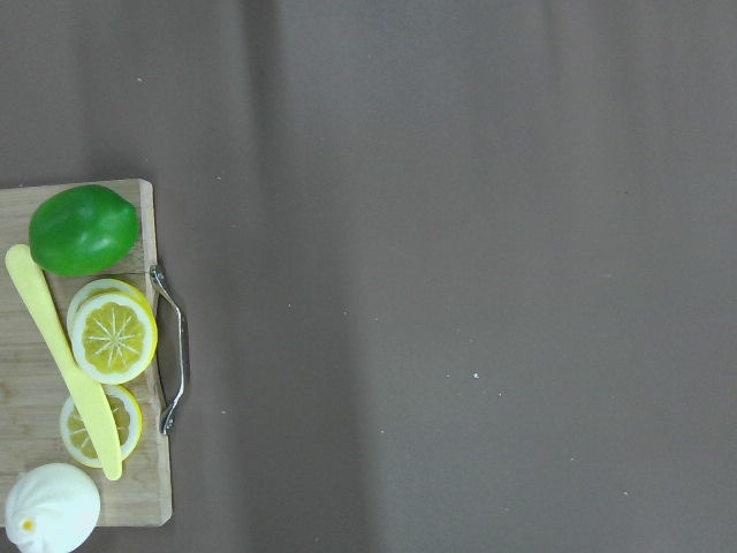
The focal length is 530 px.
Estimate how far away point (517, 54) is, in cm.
35.4
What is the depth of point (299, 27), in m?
0.368
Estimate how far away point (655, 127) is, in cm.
34.6
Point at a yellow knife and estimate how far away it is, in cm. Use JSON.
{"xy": [85, 391], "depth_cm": 35.7}
